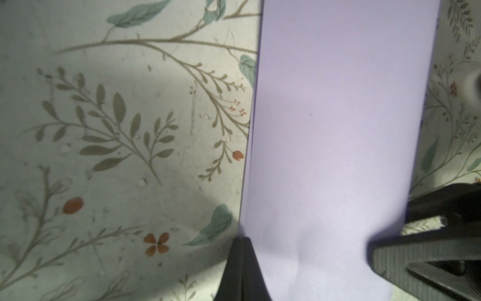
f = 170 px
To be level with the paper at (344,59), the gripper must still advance 4 cm.
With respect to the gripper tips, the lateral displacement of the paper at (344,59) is 6 cm right.
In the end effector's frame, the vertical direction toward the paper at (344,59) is up.
